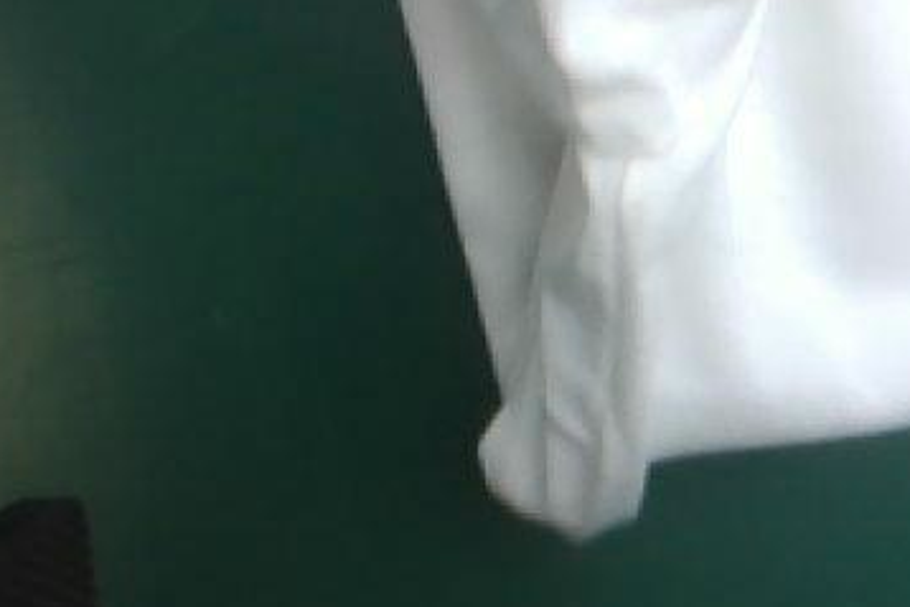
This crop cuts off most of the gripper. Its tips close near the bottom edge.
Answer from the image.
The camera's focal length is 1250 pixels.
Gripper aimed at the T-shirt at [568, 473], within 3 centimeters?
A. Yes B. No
A
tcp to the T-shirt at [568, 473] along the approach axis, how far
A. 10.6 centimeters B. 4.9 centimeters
B
